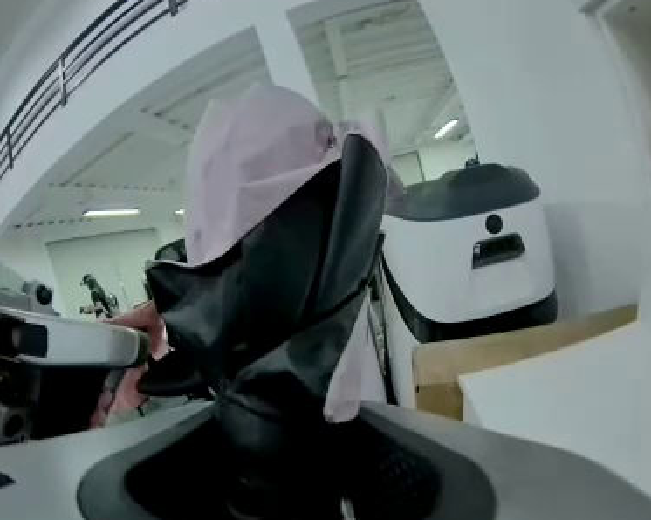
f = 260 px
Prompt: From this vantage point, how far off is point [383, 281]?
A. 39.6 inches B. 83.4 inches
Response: A.

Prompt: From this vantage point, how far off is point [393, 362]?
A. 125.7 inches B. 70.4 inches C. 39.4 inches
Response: C.

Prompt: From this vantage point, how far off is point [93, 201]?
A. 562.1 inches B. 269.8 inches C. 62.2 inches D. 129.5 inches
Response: D.

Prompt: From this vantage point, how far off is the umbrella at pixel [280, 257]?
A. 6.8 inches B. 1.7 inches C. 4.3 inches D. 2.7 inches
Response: D.

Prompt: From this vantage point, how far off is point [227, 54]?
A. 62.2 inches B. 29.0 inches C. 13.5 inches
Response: A.

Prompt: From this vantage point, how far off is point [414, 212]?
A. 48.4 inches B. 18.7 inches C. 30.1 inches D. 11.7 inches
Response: C.

